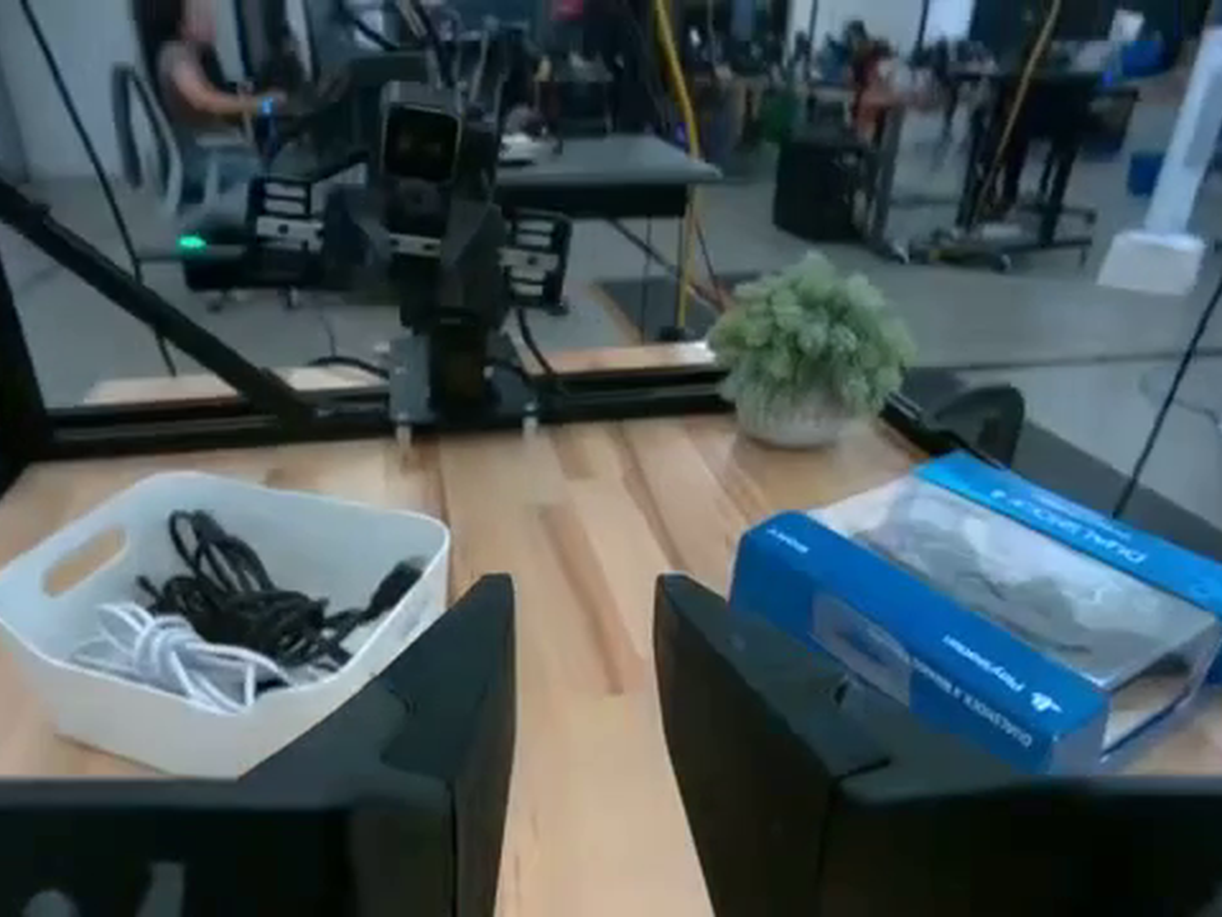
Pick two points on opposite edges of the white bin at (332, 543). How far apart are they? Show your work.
Actual size ~ 18.1 cm
Opposite edges: (51, 714), (379, 508)
Size in the image = sqrt((379 - 51)**2 + (714 - 508)**2) = 387 px
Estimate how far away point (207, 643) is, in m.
0.41
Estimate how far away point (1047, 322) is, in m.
3.20
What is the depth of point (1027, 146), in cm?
366.0
